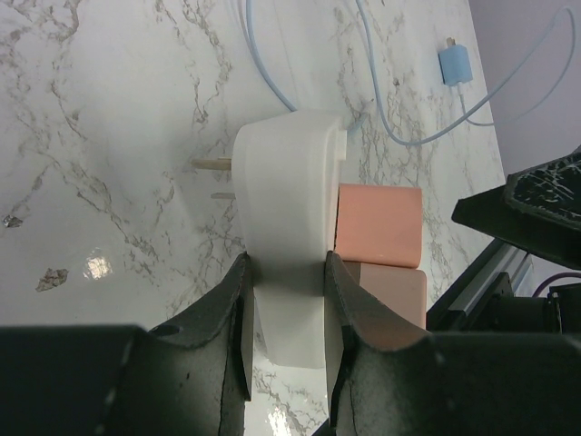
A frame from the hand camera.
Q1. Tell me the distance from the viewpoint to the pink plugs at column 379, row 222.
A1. 17.1 centimeters.

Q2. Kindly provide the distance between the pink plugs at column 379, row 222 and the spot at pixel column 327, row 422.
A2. 14.3 centimeters.

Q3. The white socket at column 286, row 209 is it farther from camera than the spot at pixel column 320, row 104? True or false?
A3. False.

